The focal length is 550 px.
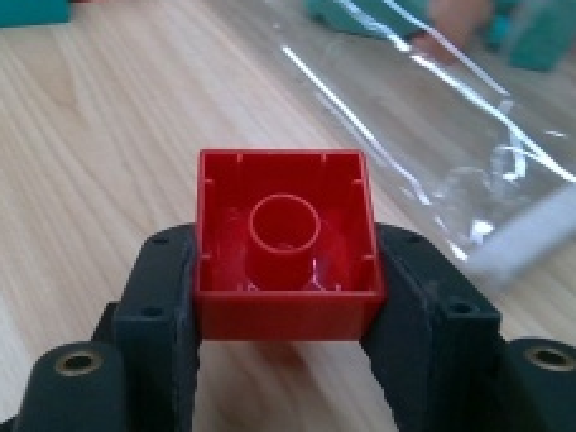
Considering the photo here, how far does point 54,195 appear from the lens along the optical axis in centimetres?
14.0

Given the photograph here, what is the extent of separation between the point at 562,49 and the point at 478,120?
0.130 feet

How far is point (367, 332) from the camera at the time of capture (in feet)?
0.307

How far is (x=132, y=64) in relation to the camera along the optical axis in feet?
0.564

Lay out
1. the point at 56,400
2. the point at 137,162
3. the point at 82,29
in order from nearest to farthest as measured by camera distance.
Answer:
1. the point at 56,400
2. the point at 137,162
3. the point at 82,29

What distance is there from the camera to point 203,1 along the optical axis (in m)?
0.195

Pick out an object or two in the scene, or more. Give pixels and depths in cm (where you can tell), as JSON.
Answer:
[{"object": "red block", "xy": [284, 243]}, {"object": "bag", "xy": [509, 117], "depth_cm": 18.0}]

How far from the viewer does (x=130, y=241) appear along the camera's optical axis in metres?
0.136

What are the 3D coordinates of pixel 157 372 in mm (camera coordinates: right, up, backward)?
(-17, -20, -69)

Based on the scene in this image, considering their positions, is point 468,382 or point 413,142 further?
point 413,142

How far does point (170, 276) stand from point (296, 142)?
0.091 metres

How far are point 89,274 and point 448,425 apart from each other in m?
0.089

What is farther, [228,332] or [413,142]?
[413,142]

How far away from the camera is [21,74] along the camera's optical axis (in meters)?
0.164

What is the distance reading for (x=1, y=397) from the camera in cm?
11.0

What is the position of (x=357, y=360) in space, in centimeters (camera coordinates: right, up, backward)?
(1.6, -3.3, -12.7)

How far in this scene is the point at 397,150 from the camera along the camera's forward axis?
0.166m

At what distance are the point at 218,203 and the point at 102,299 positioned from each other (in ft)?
0.144
